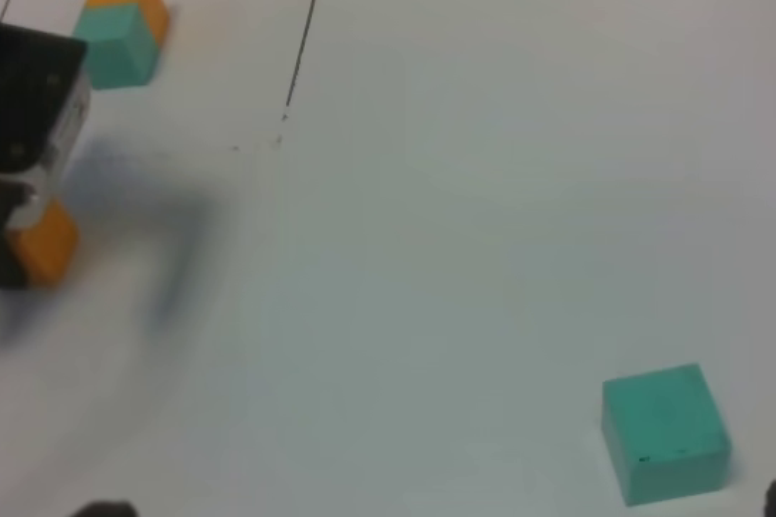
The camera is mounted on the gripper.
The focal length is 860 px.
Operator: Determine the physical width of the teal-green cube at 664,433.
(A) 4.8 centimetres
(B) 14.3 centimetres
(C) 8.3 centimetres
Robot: A
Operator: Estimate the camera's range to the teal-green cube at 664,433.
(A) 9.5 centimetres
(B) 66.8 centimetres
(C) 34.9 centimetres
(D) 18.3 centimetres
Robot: C
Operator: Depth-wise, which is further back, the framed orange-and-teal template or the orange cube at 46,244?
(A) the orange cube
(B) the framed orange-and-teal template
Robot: B
